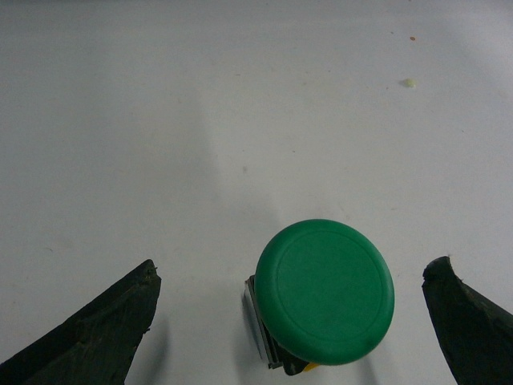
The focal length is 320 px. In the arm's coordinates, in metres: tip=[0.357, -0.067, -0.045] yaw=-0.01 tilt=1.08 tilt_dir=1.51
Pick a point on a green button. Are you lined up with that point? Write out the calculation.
Green button: at (325, 291)
Where the gripper would land if lowered vertically: (290, 271)
Error right in the image ≈ 0.006 m
Error up in the image ≈ -0.011 m
Image right, in the arm's axes = (cos(yaw), sin(yaw)) = (cos(-0.01), sin(-0.01)) = (1.000, -0.010)
Image up, in the arm's axes = (-sin(yaw), cos(yaw)) = (0.010, 1.000)
Move = error right × image right + error up × image up = 0.006 × (1.000, -0.010) + (-0.011) × (0.010, 1.000) = (0.006, -0.011) m
Goal = tip + move = (0.357, -0.067) + (0.006, -0.011) = (0.363, -0.078) m
Distance to move = √(0.006² + (-0.011)²) = 0.013 m
Lined up (within 0.02 m)? 0.013 < 0.02, so yes
